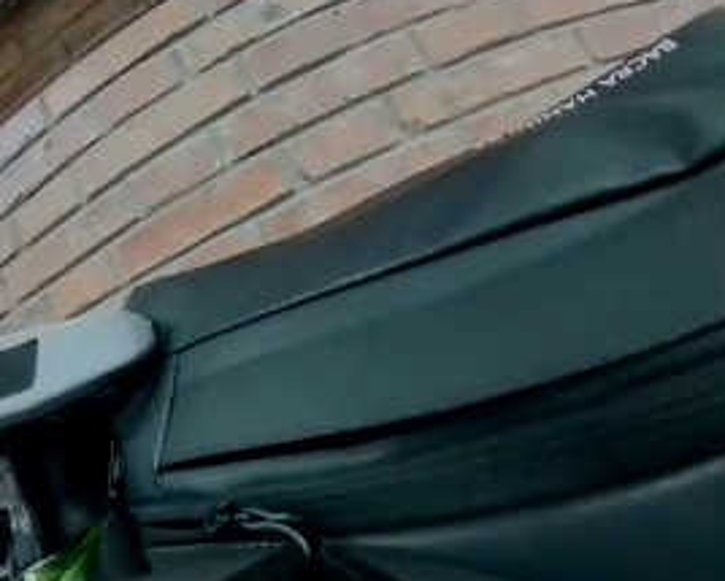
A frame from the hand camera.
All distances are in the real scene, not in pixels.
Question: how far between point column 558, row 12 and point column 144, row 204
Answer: Roughly 52.9 centimetres.

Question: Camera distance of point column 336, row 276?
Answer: 12.8 centimetres or so.

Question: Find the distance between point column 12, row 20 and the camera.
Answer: Point column 12, row 20 sits about 39.8 centimetres away.

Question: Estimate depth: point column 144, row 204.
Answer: That's 43.9 centimetres.

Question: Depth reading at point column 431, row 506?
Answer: Roughly 10.5 centimetres from the viewpoint.

